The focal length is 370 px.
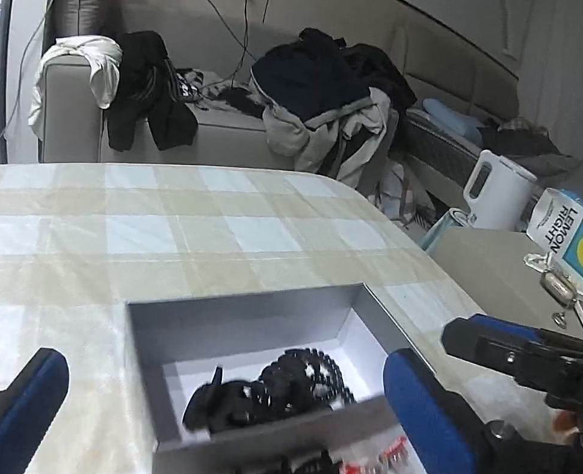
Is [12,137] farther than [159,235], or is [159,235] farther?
[12,137]

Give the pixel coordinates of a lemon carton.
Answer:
[577, 246]

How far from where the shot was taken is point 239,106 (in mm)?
1324

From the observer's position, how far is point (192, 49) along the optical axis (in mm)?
1486

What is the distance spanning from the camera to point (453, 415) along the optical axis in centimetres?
7.7

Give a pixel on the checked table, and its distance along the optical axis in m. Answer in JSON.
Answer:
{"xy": [105, 228], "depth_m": 0.359}

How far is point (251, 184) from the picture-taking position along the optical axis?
0.562 m

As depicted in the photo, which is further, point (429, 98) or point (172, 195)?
point (429, 98)

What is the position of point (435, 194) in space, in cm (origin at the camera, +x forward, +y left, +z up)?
(199.7, -83.1, 24.2)

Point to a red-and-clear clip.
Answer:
(376,463)

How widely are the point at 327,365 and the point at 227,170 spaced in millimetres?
394

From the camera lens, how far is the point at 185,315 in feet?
0.736

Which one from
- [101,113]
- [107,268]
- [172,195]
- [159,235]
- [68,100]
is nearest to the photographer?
[107,268]

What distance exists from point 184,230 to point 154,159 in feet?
2.531

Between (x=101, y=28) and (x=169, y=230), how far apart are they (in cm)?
122.2

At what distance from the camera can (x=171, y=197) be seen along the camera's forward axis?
459 millimetres

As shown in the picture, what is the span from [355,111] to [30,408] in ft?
4.745

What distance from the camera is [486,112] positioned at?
2720 mm

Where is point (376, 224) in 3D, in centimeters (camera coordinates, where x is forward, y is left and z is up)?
(56.7, -13.4, 1.9)

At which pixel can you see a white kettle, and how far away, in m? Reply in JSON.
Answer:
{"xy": [496, 192], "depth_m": 0.915}

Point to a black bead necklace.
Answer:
(313, 373)

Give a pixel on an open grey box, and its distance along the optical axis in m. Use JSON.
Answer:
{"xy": [243, 303], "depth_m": 0.242}

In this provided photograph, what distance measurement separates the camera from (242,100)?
1.324 m
